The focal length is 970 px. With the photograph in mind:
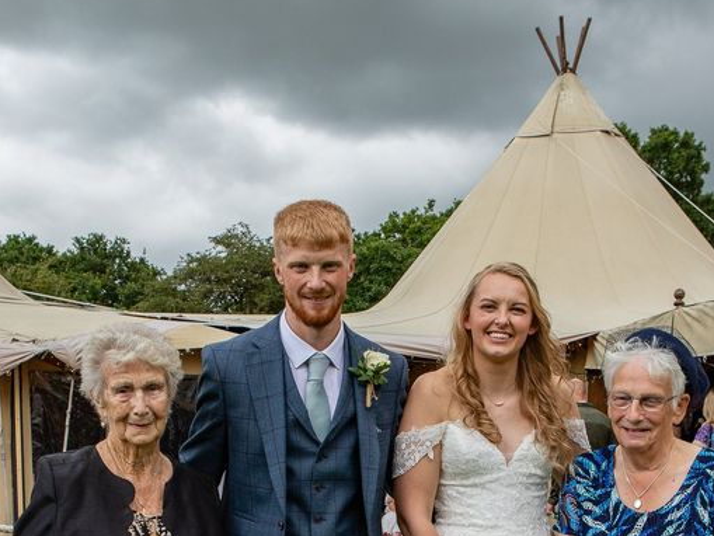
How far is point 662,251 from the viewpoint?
13.0 metres

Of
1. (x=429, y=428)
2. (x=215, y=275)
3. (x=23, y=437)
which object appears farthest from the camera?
(x=215, y=275)

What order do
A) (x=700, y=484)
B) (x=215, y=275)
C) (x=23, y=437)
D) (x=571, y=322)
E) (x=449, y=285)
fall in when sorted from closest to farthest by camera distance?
(x=700, y=484) → (x=23, y=437) → (x=571, y=322) → (x=449, y=285) → (x=215, y=275)

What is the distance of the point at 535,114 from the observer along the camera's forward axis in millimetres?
14951

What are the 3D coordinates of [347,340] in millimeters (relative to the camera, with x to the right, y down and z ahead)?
(-28, 210, 2832)

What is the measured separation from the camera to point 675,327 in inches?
281

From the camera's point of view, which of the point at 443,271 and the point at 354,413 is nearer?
the point at 354,413

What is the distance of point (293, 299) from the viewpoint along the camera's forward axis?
2.68 m

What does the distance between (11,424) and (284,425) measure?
6858 millimetres

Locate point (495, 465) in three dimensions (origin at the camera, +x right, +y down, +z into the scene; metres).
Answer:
(0.43, 0.61, 2.99)

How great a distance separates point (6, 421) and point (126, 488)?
6802mm

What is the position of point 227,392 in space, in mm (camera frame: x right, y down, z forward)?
(-358, 344, 2710)

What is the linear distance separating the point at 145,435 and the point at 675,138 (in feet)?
112

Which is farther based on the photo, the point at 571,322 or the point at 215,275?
the point at 215,275

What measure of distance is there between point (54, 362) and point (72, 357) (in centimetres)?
91

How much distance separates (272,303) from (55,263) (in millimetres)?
13415

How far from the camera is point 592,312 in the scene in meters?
11.9

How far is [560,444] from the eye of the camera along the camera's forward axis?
119 inches

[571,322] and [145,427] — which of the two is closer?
[145,427]

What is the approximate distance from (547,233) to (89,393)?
37.0ft

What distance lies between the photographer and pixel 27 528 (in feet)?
7.82

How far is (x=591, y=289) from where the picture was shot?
1243 cm

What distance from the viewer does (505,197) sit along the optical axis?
14.1m
